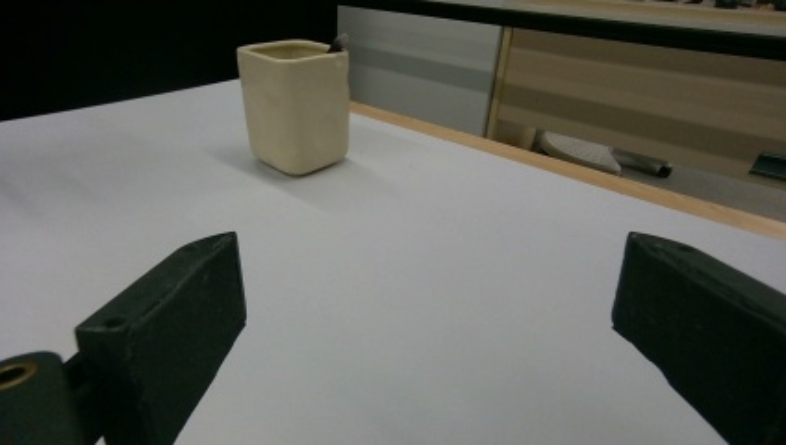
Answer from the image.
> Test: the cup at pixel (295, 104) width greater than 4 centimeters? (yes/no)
yes
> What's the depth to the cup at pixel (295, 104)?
Close to 13.5 inches.
